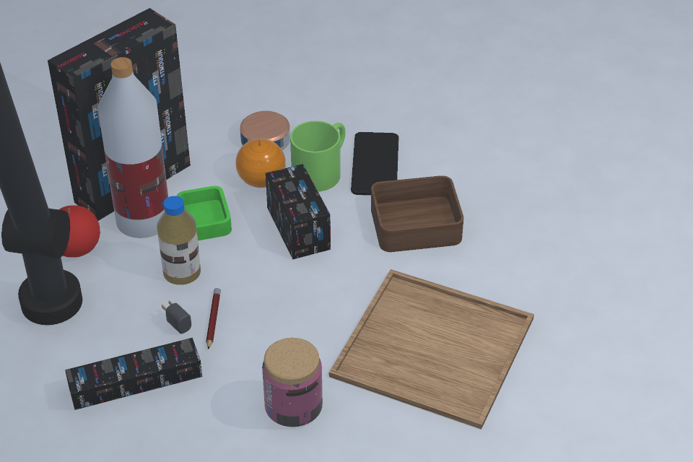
Measured from the camera, the jar at pixel (292, 382) is 180 cm away.
The tray at pixel (433, 348) is at a depth of 197 cm.
The tray at pixel (433, 348) and pixel (136, 261) sit about 49 cm from each other.
Between pixel (664, 339) and pixel (196, 103), the one more in the foreground is pixel (664, 339).
The estimated depth of the box at pixel (88, 86) from the camera is 201 cm.
Measured point to point, pixel (196, 103) and the box at pixel (88, 86) are 41 cm apart.
From where the picture was taken, pixel (7, 399) is about 191 cm away.
